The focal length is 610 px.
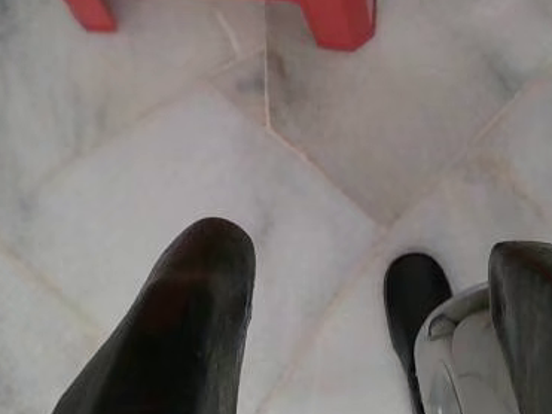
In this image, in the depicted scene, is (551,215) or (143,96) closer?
(551,215)

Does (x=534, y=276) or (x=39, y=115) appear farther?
(x=39, y=115)

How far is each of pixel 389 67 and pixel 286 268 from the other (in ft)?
0.799

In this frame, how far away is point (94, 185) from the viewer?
2.277 ft

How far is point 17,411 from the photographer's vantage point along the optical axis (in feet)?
2.262

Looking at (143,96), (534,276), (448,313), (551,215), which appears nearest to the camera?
(534,276)

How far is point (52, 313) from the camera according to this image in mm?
690

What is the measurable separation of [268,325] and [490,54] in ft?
1.231

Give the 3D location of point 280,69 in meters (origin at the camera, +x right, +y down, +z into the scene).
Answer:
(0.006, -0.150, 0.669)

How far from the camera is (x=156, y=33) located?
69.5 centimetres

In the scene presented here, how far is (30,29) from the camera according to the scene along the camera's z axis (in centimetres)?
72.2

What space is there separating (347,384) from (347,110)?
0.957 feet

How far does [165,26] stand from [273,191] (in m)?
0.223

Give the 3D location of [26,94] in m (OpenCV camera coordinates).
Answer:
(-0.283, -0.127, 0.717)

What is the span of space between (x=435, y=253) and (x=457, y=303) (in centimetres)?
33.0

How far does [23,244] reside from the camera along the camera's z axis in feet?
2.306

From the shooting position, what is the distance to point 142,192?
2.245 feet

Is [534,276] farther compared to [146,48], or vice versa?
[146,48]

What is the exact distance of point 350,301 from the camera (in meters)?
0.637

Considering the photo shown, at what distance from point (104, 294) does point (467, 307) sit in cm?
47.9

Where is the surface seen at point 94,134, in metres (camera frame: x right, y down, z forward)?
(-0.202, -0.080, 0.699)

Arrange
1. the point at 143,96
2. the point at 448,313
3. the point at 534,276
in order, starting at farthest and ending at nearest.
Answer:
the point at 143,96 > the point at 448,313 > the point at 534,276

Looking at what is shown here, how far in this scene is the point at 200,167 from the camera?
0.676 m
